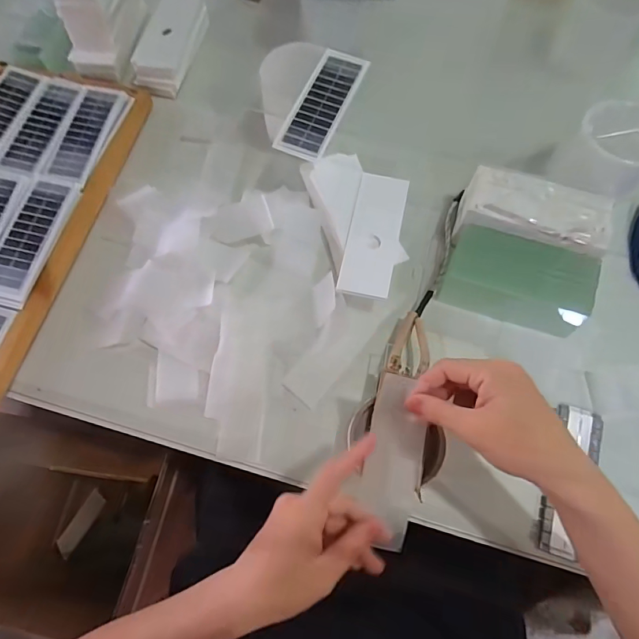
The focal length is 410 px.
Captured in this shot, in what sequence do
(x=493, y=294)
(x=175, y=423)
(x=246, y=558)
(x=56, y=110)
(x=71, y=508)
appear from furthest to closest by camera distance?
(x=71, y=508)
(x=56, y=110)
(x=493, y=294)
(x=175, y=423)
(x=246, y=558)

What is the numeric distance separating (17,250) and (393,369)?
41.3 centimetres

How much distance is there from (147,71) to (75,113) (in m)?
0.103

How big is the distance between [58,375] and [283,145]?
1.096 feet

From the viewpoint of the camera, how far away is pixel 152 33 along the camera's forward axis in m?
0.539

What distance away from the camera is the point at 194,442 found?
39.7cm

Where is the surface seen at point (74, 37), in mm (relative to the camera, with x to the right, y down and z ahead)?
(-307, -353, 513)

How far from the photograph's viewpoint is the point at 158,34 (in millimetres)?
537

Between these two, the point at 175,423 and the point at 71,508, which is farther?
the point at 71,508

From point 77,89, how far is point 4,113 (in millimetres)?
89

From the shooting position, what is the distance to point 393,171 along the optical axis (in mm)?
515

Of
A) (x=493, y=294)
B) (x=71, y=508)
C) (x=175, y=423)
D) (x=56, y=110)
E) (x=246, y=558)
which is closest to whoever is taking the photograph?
(x=246, y=558)

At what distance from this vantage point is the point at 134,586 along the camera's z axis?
54.3 centimetres

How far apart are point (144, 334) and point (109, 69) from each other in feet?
1.207

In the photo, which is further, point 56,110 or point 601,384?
point 56,110

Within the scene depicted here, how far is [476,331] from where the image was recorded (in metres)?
0.439

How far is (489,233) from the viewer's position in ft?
1.408

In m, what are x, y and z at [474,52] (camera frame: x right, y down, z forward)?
(0.227, -0.392, 0.603)

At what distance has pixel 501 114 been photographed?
23.86 inches

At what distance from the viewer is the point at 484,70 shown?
0.603 metres

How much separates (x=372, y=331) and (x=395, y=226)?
4.53 inches

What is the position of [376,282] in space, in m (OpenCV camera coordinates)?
(0.058, -0.037, 0.417)

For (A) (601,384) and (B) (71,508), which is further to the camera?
(B) (71,508)
